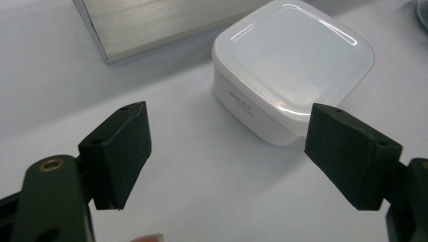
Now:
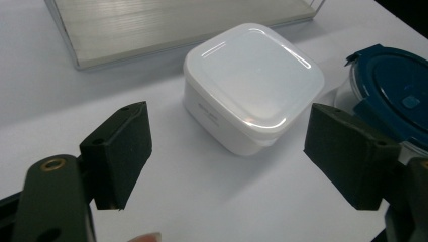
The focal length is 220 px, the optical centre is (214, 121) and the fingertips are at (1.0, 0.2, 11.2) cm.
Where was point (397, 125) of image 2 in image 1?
out of view
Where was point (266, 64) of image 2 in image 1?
[303, 43]
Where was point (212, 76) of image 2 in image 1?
[243, 61]
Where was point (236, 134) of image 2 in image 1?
[271, 123]
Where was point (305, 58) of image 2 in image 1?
[349, 34]
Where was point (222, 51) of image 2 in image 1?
[253, 33]
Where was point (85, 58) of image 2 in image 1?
[112, 52]
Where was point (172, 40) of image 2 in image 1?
[198, 25]
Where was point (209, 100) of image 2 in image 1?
[240, 87]
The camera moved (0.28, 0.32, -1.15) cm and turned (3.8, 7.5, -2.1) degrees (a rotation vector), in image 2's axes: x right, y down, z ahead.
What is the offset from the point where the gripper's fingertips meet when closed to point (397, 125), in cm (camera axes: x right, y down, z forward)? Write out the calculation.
Same point in image 1: out of view, so can't triangulate
Estimated depth ≈ 20.1 cm
Right of the camera ≈ 16.9 cm
Down from the camera ≈ 0.4 cm
From the fingertips = (right, down, depth) - fingertips = (16.9, 0.4, 20.1) - (1.0, 0.2, 11.2) = (15.9, 0.2, 8.9) cm
Between the fingers? no
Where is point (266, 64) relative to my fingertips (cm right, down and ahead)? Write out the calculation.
Same point in image 1: (303, 43)
Lens distortion: small
Corrected for the turn = (303, 43) rotated by (-3.8, -7.5, 2.1) degrees = (272, 65)
Shift in x = 272 - 266 = 6 px, too small to triangulate
Estimated depth ≈ 21.6 cm
Right of the camera = (x - centre x) × depth / focal length = (266 - 214) × 21.6 / 220 = 5.1 cm
Down from the camera = (y - centre y) × depth / focal length = (64 - 121) × 21.6 / 220 = -5.6 cm
From the fingertips = (right, down, depth) - fingertips = (5.1, -5.6, 21.6) - (1.0, 0.2, 11.2) = (4.1, -5.8, 10.4) cm
Between the fingers? no
